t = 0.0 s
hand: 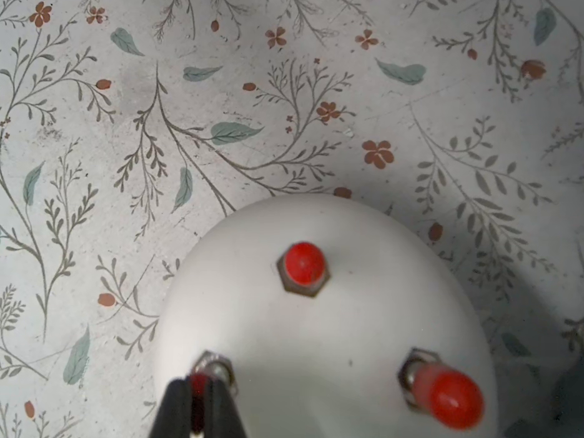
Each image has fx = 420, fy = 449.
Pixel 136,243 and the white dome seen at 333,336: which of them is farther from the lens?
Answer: pixel 136,243
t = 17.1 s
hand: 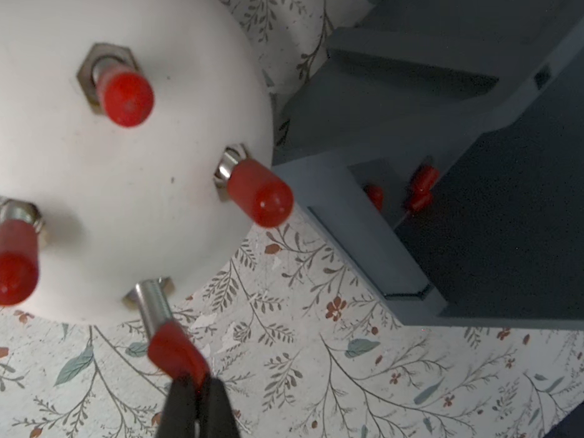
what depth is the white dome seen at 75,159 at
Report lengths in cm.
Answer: about 9.7 cm
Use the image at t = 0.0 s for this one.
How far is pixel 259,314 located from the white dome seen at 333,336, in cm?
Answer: about 2.0 cm
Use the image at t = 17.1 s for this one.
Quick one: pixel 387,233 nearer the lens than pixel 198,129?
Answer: no
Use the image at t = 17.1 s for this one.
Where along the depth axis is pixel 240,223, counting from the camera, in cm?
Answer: about 13.1 cm
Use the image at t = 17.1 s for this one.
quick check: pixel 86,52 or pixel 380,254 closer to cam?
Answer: pixel 86,52
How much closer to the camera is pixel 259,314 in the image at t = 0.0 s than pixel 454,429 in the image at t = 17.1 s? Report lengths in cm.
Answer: 36.2 cm
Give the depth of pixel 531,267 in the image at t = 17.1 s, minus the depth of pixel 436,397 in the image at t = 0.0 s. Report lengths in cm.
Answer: 16.6 cm
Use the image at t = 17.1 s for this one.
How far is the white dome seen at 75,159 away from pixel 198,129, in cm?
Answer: about 3.4 cm
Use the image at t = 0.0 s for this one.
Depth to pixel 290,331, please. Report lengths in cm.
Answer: about 12.1 cm
